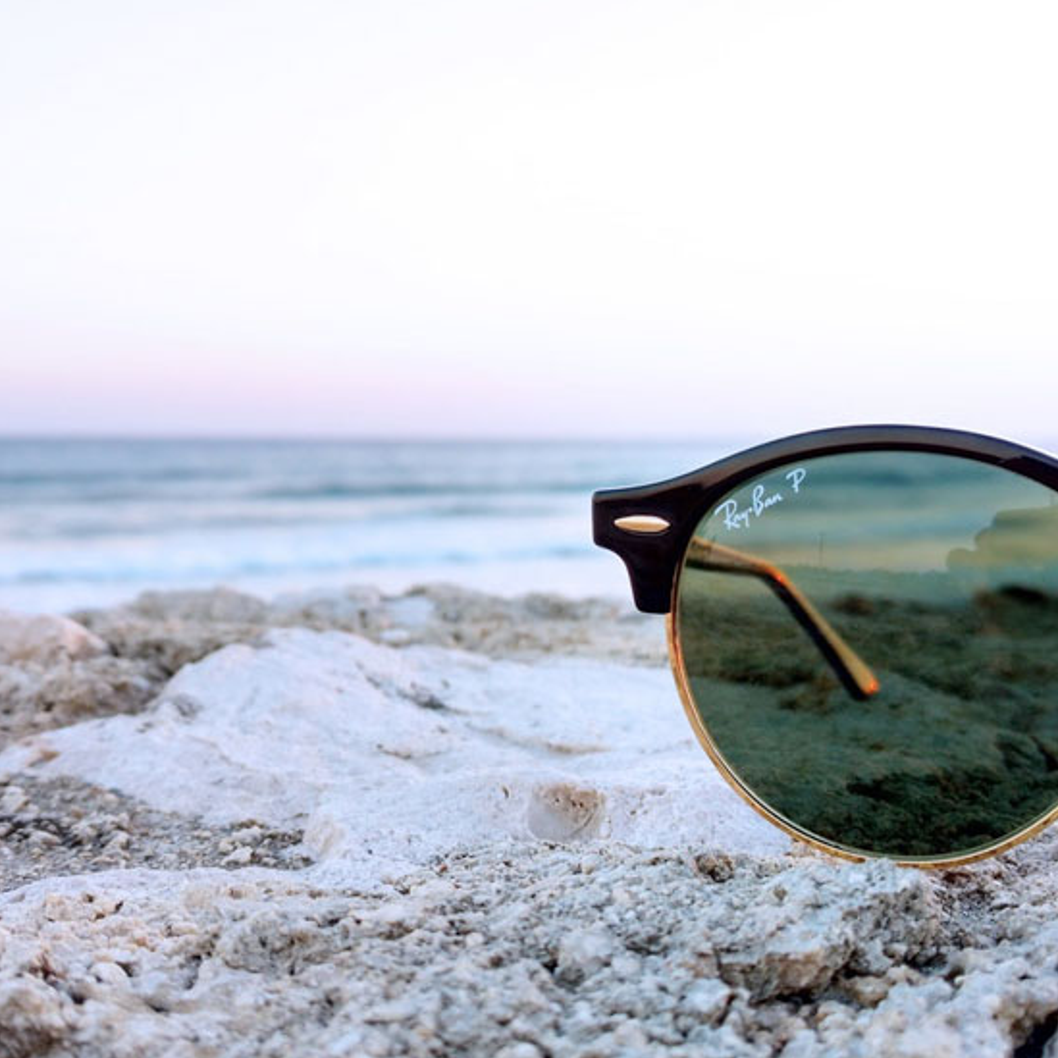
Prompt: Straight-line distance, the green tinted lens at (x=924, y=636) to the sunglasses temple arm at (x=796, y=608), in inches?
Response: distance from the green tinted lens at (x=924, y=636) to the sunglasses temple arm at (x=796, y=608) is roughly 0.6 inches

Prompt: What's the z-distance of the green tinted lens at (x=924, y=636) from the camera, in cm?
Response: Along the camera's viewing axis, the green tinted lens at (x=924, y=636) is 17.6 centimeters out.

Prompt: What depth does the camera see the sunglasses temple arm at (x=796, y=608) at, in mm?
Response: From the viewpoint of this photo, the sunglasses temple arm at (x=796, y=608) is 179 millimeters away.

